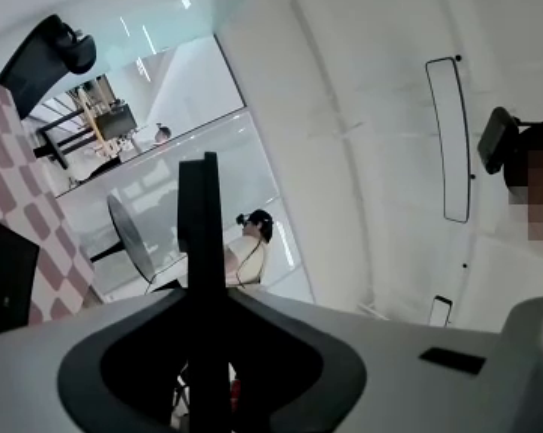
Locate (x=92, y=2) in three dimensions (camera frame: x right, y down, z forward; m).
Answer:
(-0.857, -1.119, 0.608)

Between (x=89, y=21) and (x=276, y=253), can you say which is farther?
(x=276, y=253)

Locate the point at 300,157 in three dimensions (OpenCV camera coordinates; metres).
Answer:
(0.343, -0.668, 2.605)

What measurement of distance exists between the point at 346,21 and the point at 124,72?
10.828 ft

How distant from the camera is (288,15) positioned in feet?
6.69

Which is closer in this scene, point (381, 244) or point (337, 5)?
point (337, 5)

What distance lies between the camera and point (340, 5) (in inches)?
66.11

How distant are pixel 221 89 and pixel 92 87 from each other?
1.81 m

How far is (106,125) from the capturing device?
2049 millimetres

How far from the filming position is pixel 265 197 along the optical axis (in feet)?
8.46

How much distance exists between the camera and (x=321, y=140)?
2717mm

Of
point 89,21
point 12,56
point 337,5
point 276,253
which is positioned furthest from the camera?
point 276,253

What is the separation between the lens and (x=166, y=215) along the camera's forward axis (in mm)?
2042

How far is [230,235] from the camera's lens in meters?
2.47

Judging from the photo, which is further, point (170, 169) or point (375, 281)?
point (375, 281)

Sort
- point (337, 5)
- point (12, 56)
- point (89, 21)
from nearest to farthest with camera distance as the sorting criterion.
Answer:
1. point (12, 56)
2. point (89, 21)
3. point (337, 5)

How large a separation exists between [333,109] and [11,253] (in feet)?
9.57

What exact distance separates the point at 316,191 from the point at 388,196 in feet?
2.76

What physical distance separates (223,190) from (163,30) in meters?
1.60

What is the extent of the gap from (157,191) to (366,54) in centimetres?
241.4

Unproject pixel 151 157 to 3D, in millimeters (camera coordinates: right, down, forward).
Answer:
(-1074, -528, 1805)

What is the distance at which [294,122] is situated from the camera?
246.0 centimetres

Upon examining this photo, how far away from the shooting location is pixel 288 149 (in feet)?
8.18
